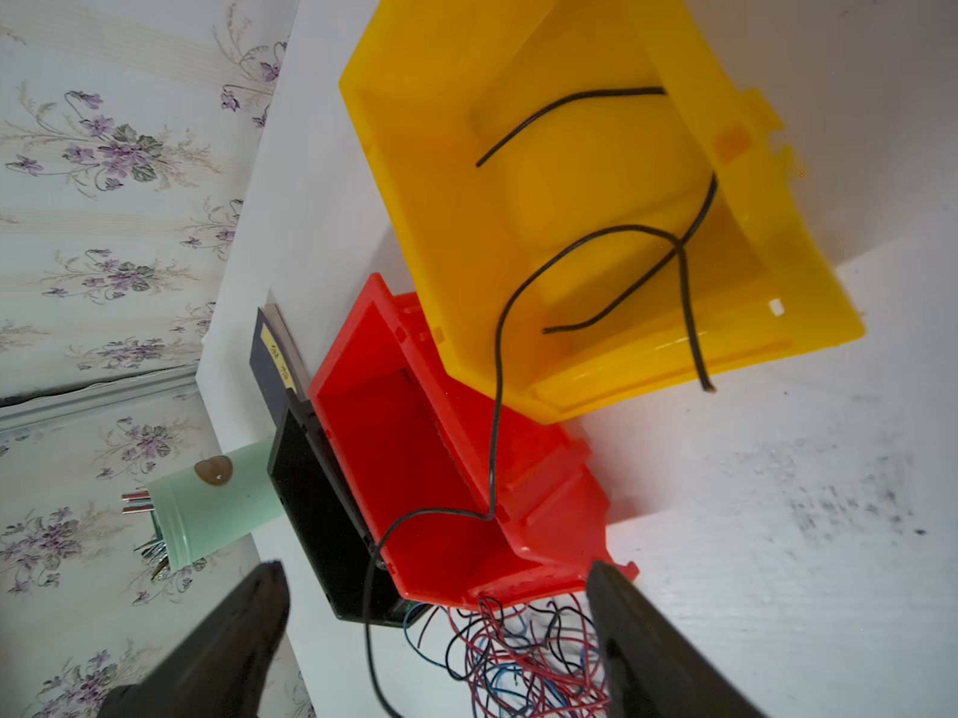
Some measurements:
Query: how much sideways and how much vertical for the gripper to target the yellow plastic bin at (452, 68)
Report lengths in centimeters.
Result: Right: 1.0cm / up: 11.8cm
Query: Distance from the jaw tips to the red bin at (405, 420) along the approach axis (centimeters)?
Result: 19.0cm
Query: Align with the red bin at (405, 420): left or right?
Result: Left
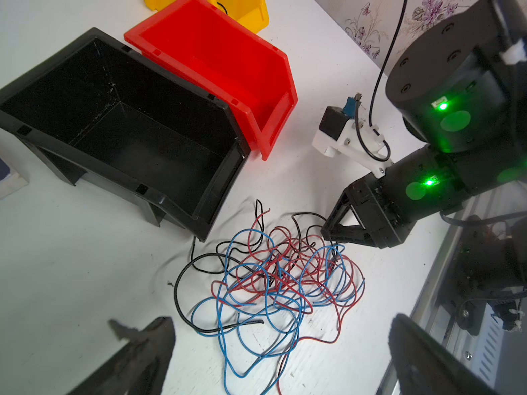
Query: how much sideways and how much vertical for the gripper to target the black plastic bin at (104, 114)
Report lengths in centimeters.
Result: Left: 20.6cm / up: 5.1cm
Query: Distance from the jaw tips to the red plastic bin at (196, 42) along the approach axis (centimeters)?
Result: 31.4cm
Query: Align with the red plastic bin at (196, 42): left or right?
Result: Left
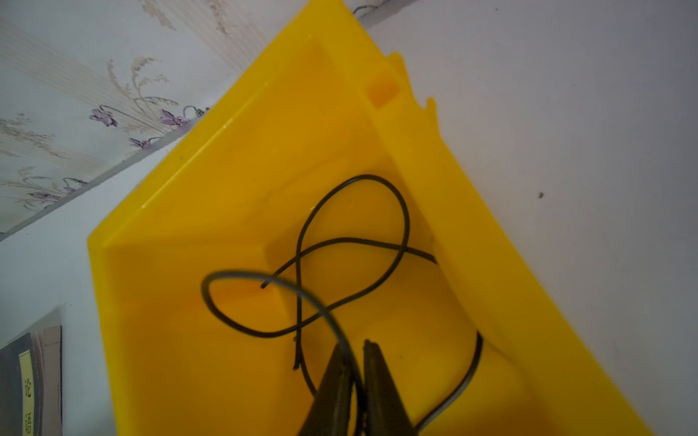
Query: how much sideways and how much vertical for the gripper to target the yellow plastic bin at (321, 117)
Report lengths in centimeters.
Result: Left: 1.1cm / up: 7.9cm
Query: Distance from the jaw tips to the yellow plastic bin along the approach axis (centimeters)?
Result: 2.6cm
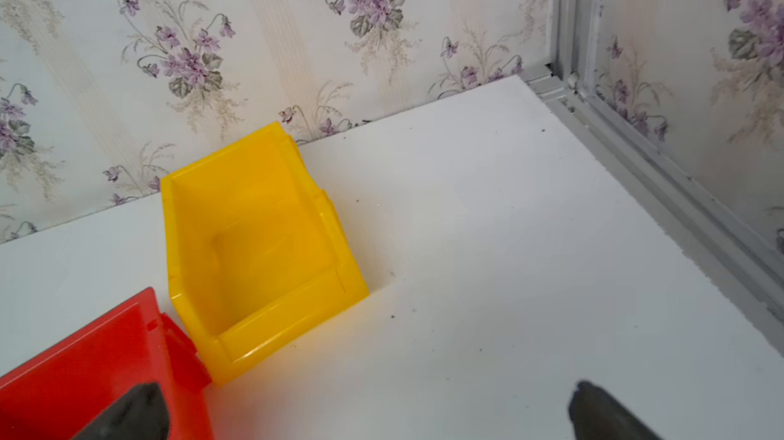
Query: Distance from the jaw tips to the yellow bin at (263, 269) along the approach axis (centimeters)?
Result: 23.9cm
